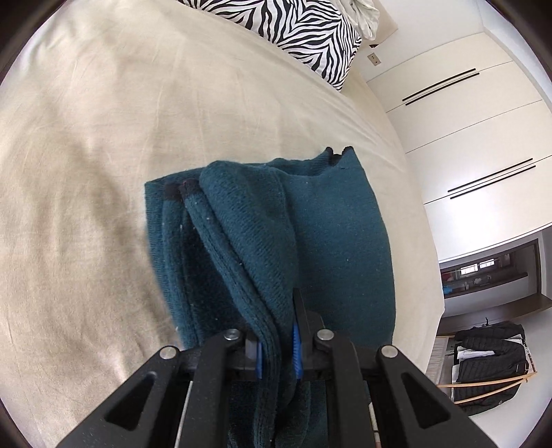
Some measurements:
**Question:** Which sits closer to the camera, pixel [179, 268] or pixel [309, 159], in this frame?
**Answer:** pixel [179, 268]

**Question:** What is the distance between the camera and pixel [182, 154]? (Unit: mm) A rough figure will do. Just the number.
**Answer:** 138

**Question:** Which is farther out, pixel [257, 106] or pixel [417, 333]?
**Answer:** pixel [417, 333]

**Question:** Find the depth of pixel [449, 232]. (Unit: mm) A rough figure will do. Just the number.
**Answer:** 1285

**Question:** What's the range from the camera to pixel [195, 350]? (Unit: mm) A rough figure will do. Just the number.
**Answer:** 69

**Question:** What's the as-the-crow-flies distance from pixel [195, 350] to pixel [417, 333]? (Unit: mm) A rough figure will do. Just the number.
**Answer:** 565

